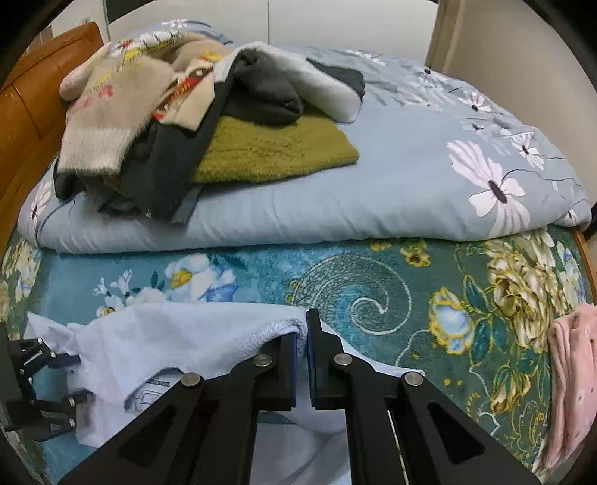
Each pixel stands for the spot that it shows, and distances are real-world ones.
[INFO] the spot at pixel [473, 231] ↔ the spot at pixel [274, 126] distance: 321mm
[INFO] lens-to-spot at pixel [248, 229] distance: 251mm
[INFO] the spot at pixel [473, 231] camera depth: 261mm
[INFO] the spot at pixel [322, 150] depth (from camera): 280mm
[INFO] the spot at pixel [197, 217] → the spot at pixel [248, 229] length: 63mm
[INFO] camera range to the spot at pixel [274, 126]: 274mm
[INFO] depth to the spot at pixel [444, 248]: 274mm
